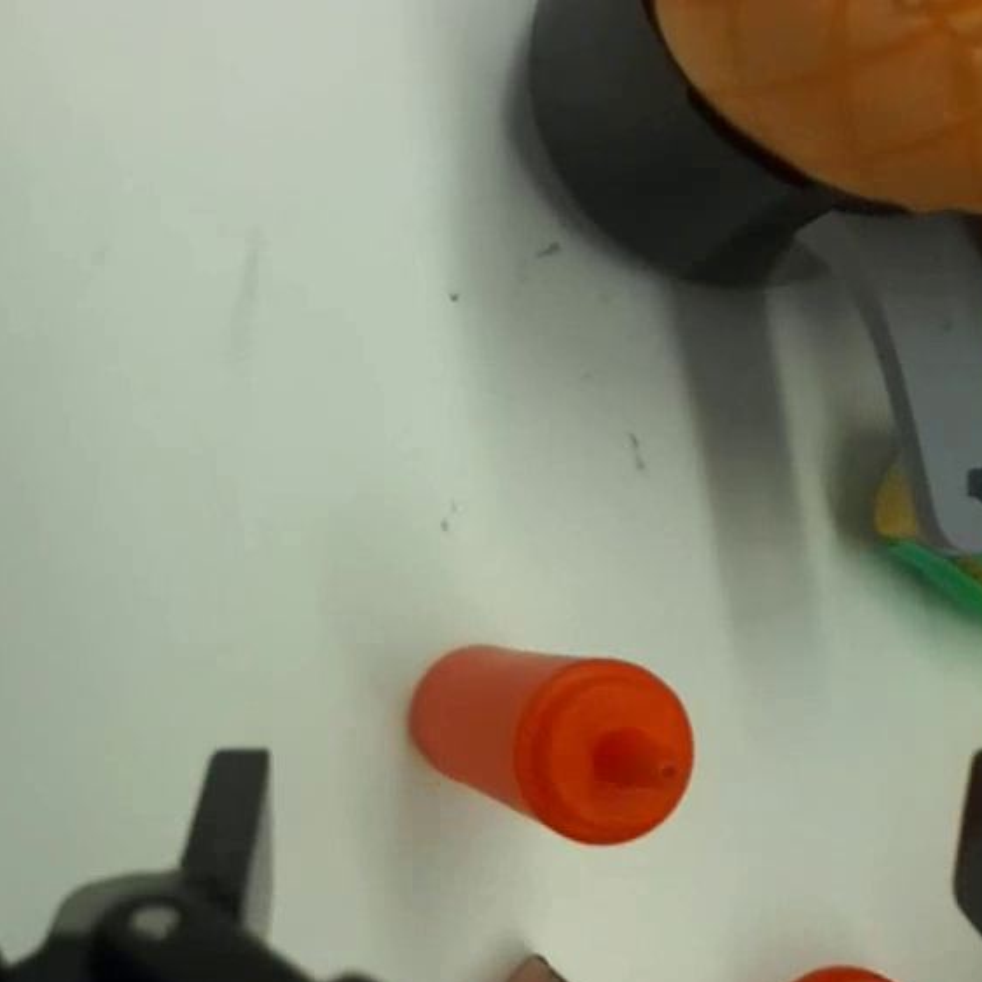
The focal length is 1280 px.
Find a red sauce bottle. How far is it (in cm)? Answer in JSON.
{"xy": [523, 738], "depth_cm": 24.7}
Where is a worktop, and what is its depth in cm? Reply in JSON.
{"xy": [25, 439], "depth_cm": 30.8}
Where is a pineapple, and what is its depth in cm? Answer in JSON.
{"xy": [933, 88], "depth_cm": 21.6}
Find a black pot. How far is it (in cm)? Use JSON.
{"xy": [654, 166], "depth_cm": 29.6}
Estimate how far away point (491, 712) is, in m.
0.27
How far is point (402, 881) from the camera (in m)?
0.32
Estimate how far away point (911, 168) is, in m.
0.23
